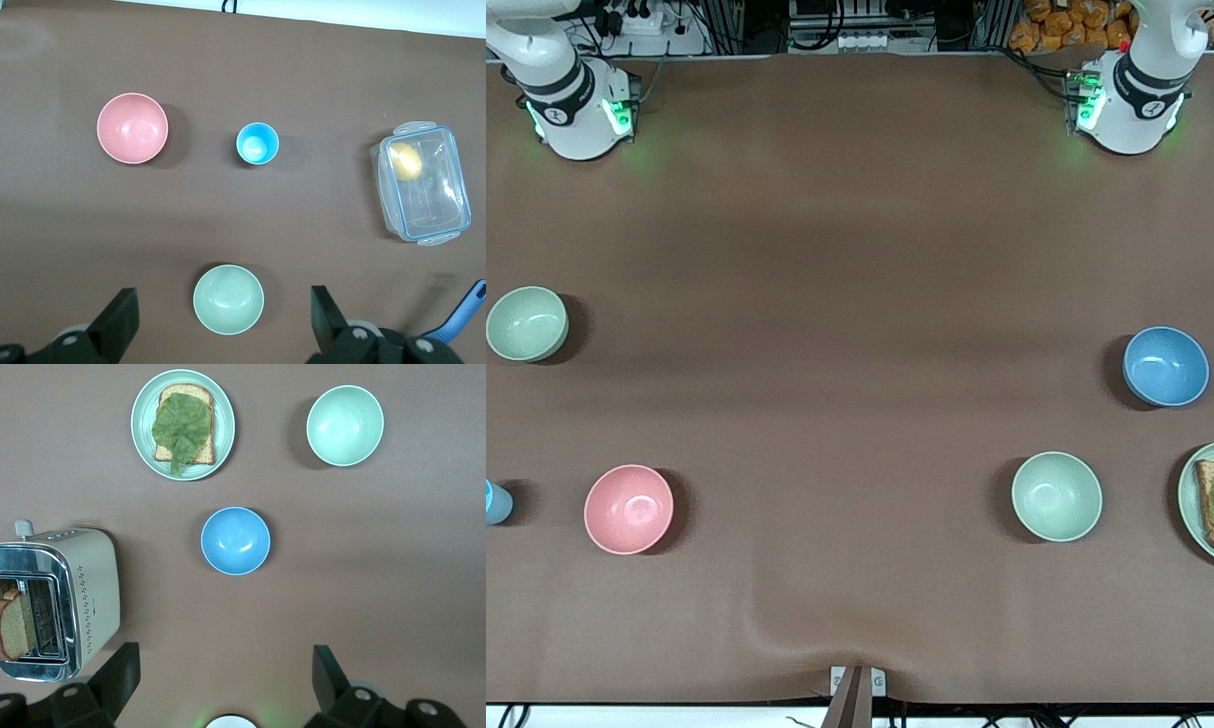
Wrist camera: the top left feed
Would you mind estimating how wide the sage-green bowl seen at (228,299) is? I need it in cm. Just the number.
13.7
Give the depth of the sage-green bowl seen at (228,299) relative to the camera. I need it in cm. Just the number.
60.1
